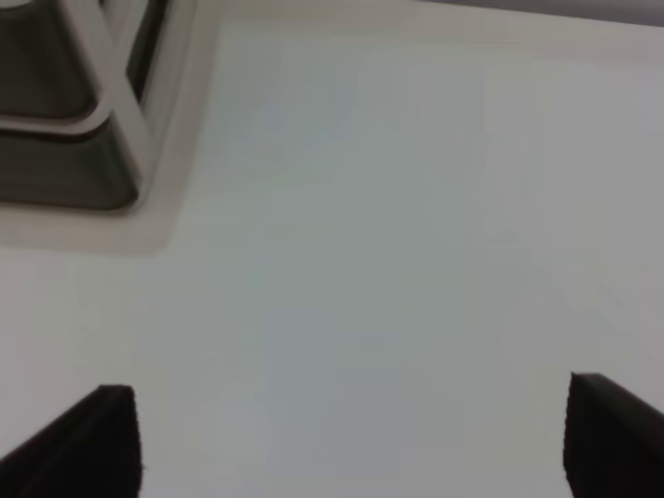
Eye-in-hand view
Horizontal alignment with the white cross brace at pixel (109, 83) requires moving which way, left or right?

left

How far forward along the gripper's axis does the white cross brace at pixel (109, 83) sit relative to the gripper's fingertips? Answer in cm. Round it.

25

